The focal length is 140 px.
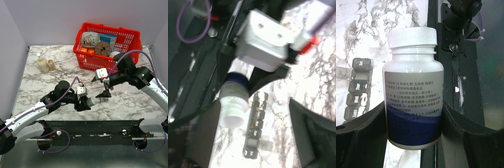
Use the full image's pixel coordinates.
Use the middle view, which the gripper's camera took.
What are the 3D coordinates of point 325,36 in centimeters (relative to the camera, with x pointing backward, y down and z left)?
(-55.4, -19.7, -30.9)

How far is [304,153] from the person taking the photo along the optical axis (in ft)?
0.316

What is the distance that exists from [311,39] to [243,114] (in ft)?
0.458

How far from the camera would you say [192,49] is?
0.449m

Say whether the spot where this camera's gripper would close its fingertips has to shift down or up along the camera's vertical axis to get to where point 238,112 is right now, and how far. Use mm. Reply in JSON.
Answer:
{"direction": "down", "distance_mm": 20}

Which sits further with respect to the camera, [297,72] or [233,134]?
[297,72]

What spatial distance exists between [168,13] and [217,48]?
0.628 ft

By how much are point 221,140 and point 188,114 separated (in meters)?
0.126

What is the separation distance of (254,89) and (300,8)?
49.7 centimetres

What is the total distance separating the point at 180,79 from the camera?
1.399 ft

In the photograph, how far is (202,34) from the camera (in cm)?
46.1

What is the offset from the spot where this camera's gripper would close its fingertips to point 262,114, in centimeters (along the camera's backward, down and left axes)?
(-27.7, 7.3, -3.0)

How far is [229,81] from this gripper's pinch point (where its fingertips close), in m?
0.096

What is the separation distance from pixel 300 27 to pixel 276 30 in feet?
1.582

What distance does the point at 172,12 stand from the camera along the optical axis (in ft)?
1.515

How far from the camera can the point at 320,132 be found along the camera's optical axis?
6.9 cm

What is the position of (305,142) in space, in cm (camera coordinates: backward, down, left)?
(-9.3, 4.1, -3.8)

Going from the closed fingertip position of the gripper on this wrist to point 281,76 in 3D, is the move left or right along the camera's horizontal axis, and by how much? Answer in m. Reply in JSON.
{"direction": "right", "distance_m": 0.038}

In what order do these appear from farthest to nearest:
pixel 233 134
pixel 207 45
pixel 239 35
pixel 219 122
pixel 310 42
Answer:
pixel 207 45, pixel 233 134, pixel 219 122, pixel 239 35, pixel 310 42

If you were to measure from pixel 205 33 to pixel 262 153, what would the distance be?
42.9 cm

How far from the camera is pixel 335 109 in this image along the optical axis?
498 millimetres

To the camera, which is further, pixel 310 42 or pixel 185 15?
pixel 185 15

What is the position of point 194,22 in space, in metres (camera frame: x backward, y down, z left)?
(-0.467, -0.206, 0.190)

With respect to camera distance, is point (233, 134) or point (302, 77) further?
point (302, 77)

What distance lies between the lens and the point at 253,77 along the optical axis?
0.847ft

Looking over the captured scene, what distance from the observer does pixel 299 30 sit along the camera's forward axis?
53.8 cm

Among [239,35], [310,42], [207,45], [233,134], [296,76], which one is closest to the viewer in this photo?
[310,42]
